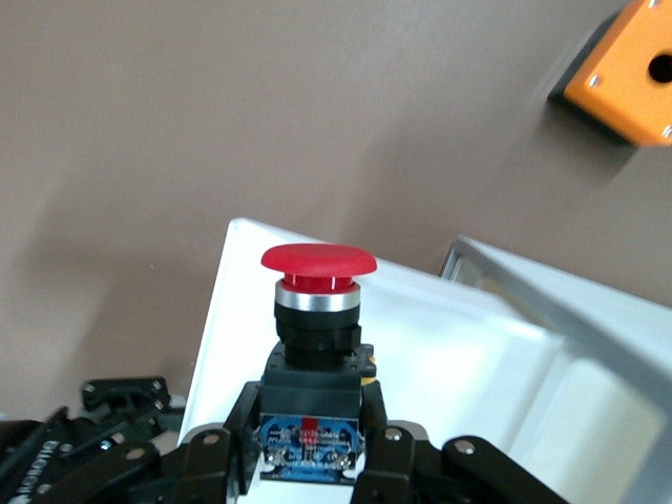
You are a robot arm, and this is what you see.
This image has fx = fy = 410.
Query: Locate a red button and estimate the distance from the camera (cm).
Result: (314, 356), 14 cm
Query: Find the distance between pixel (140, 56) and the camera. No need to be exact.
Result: 36 cm
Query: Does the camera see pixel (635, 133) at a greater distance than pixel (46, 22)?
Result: no
